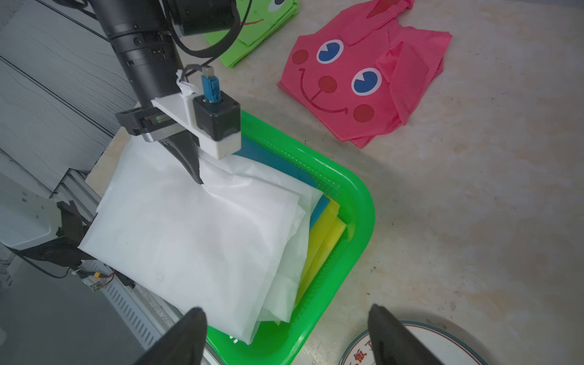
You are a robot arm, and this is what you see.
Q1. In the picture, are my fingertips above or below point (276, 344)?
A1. above

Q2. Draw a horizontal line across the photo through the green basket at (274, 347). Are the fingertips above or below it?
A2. above

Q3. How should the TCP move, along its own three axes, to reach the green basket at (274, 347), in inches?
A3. left 0.7 inches, down 7.1 inches, forward 3.2 inches

